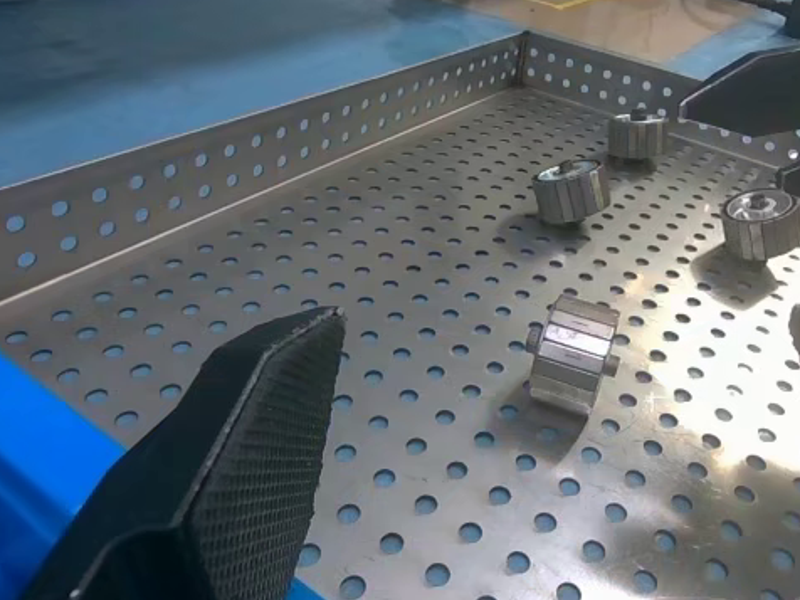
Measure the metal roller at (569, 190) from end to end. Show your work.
Actual size ≈ 3.5 cm
Opposite edges: (536, 197), (607, 184)
Size in the image = √((607 − 536)² + (197 − 184)²) = 72 px
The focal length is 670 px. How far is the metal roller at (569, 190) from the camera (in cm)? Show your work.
Distance from the camera = focal length × actual size ÷ size in the image = 670 × 3.5 ÷ 72 = 32.6 cm
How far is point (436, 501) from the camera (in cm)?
19.1
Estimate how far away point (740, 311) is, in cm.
28.3
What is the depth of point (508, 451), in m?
0.209
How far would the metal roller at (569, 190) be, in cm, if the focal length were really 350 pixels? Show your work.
Distance from the camera = focal length × actual size ÷ size in the image = 350 × 3.5 ÷ 72 = 17.0 cm
